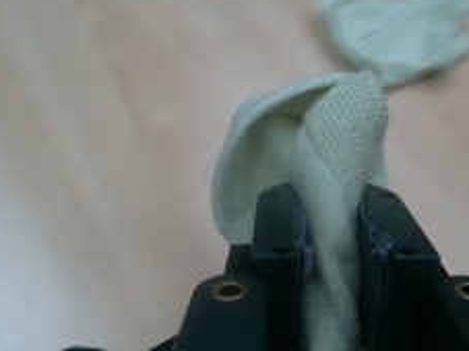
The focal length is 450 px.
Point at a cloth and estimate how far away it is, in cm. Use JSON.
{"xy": [401, 38], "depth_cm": 25.7}
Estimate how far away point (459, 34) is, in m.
0.269
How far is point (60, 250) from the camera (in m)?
0.178
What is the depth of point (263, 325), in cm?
6.3
